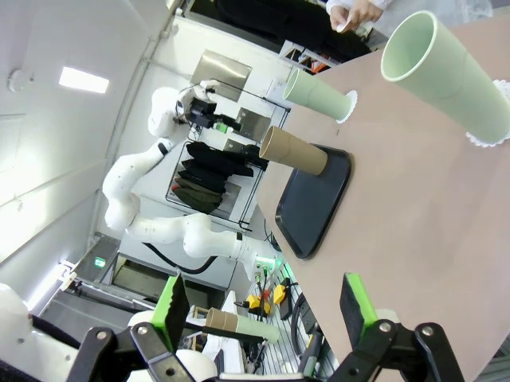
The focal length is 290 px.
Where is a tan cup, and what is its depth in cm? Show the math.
Location: (282, 147)
Edges: (290, 166), (298, 138)
Span in the image = √((298 − 290)² + (166 − 138)²) = 29 px
True span ≈ 6.9 cm
Depth = focal length × true span / span in the image = 290 × 6.9 / 29 = 69.0 cm
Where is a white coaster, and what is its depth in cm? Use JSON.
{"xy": [480, 143], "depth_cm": 27.5}
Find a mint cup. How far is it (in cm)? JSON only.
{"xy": [305, 91], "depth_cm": 63.8}
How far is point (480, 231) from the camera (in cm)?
24.9
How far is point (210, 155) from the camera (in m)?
4.129
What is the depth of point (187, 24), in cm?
397.9
